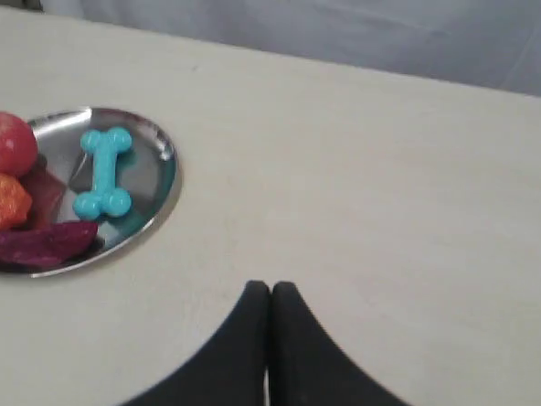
fingers to the plate at 148,173 forward along the gripper's pointing direction:
415 millimetres
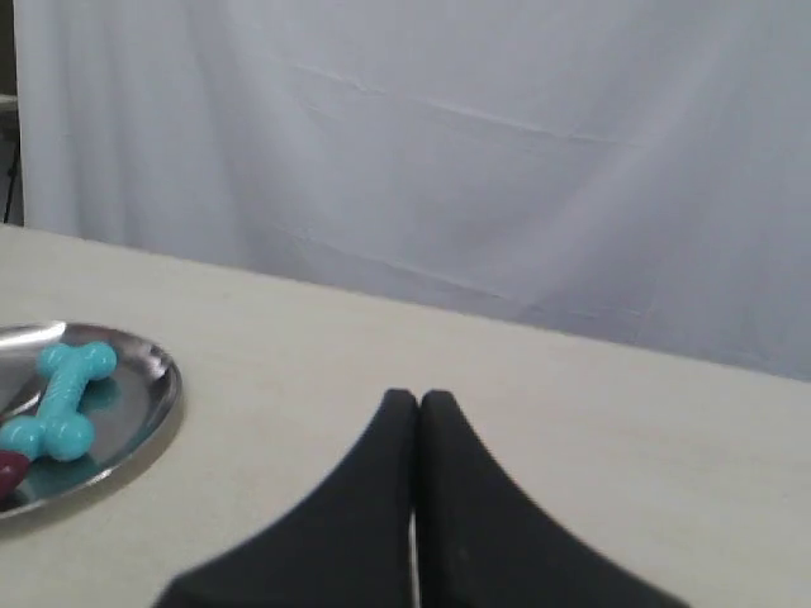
fingers to the plate at 131,405 forward along the gripper's pointing direction:
334 millimetres
